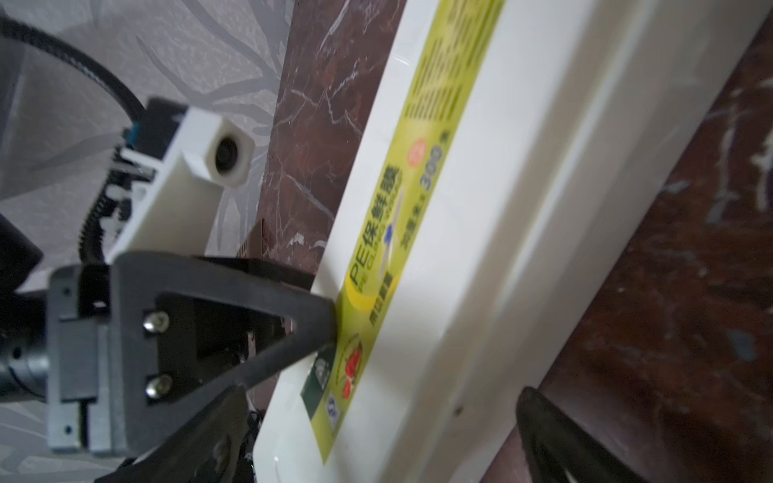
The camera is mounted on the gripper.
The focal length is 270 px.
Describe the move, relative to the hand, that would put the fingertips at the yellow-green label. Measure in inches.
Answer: right by 1, up by 4 and forward by 1
